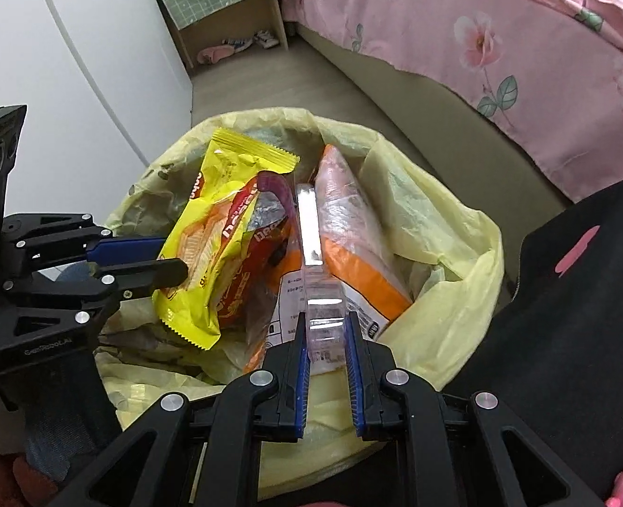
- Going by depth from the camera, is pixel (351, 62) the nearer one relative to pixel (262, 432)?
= no
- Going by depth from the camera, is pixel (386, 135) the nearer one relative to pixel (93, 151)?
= no
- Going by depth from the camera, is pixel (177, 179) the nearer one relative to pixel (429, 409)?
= no
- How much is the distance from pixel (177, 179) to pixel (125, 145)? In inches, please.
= 18.4
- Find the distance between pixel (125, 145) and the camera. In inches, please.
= 19.9
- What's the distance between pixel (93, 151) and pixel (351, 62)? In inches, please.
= 35.4
